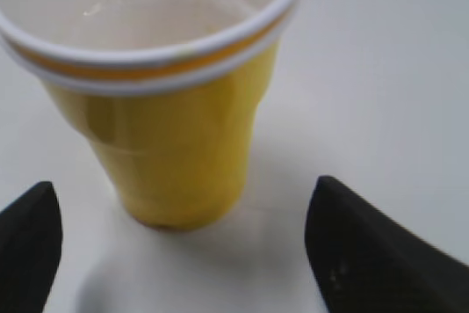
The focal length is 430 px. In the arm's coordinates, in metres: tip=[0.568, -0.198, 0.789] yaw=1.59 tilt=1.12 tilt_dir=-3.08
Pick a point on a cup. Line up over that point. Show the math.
Cup: at (167, 100)
Where the gripper would land: (185, 217)
Gap right in the image ≈ 0.000 m
Gap up in the image ≈ -0.001 m
Image right, in the arm's axes = (cos(yaw), sin(yaw)) = (cos(1.59), sin(1.59)) = (-0.019, 1.000)
Image up, in the arm's axes = (-sin(yaw), cos(yaw)) = (-1.000, -0.019)
Move = gap right × image right + gap up × image up = 0.000 × (-0.019, 1.000) + (-0.001) × (-1.000, -0.019) = (0.001, 0.000) m
Goal = tip + move = (0.568, -0.198) + (0.001, 0.000) = (0.569, -0.198) m
Length of the move = √(0.001² + 0.000²) = 0.001 m
Lined up before the move (within 0.02 m)? 0.001 < 0.02, so yes
